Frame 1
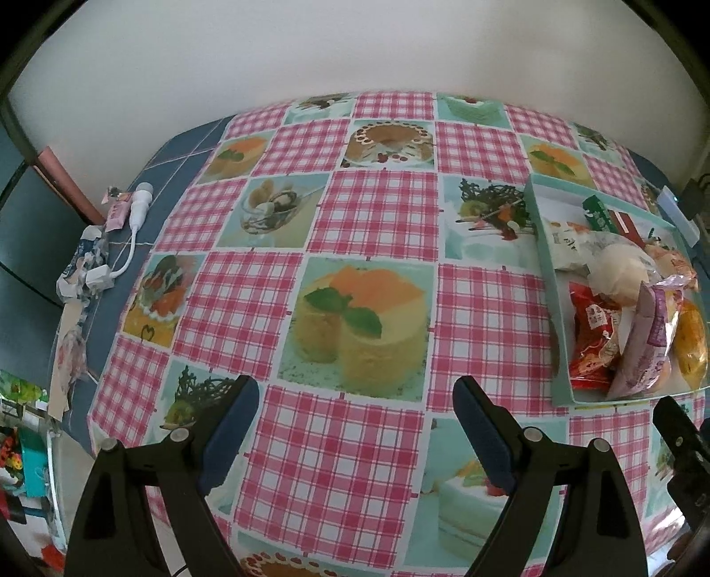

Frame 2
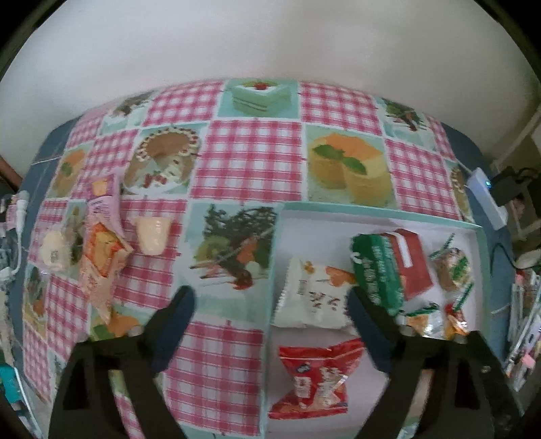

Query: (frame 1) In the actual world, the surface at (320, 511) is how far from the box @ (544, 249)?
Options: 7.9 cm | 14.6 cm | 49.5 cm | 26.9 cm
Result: 26.9 cm
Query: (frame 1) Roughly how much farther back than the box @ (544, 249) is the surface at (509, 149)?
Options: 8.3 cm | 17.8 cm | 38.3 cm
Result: 8.3 cm
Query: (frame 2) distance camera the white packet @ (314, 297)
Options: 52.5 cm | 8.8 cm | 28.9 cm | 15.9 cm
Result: 15.9 cm
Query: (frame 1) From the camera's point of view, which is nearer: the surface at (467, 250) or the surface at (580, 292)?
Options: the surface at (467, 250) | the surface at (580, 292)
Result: the surface at (580, 292)
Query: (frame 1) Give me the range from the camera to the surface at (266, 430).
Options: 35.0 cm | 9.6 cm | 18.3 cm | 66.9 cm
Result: 18.3 cm
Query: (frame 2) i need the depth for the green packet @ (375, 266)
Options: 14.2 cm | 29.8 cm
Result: 14.2 cm
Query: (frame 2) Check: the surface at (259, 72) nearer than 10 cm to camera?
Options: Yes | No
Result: No
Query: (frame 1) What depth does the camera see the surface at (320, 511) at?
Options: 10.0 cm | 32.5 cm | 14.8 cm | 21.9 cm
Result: 14.8 cm
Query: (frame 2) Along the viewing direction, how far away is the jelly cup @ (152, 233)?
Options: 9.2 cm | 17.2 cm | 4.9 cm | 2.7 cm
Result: 17.2 cm
